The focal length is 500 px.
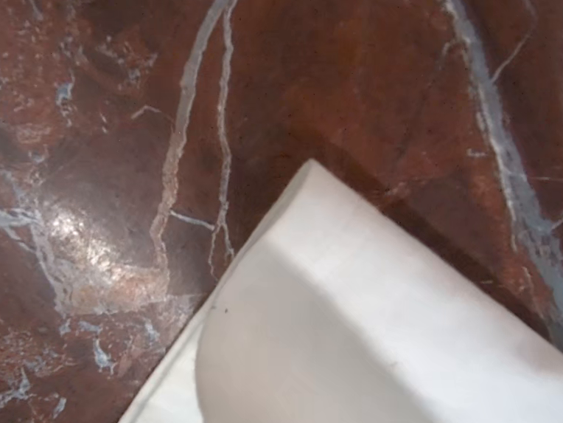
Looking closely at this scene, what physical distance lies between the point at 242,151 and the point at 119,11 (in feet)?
0.145

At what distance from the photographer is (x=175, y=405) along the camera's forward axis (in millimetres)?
150

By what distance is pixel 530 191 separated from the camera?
0.455 ft

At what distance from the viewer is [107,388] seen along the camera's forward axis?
15.0 centimetres

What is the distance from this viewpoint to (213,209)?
0.134 metres

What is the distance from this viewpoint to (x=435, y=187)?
0.448ft

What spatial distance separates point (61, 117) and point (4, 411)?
0.096 meters

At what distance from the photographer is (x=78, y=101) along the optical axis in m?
0.122

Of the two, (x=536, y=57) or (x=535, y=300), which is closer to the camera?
(x=536, y=57)

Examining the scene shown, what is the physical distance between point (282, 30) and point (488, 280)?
0.273 feet

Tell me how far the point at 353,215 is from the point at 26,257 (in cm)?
9.2

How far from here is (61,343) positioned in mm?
143

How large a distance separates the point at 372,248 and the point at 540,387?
0.060 m

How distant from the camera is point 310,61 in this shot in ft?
0.407

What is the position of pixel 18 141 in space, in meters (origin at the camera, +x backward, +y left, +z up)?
(-0.124, 0.071, 0.018)

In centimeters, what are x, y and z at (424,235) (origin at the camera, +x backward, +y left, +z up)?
(-14.0, -3.6, -0.6)

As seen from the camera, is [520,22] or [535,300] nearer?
[520,22]

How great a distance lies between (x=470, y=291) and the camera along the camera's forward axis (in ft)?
0.466

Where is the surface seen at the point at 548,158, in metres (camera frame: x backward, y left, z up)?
(-0.136, -0.064, 0.012)

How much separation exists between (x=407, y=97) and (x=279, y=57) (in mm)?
33
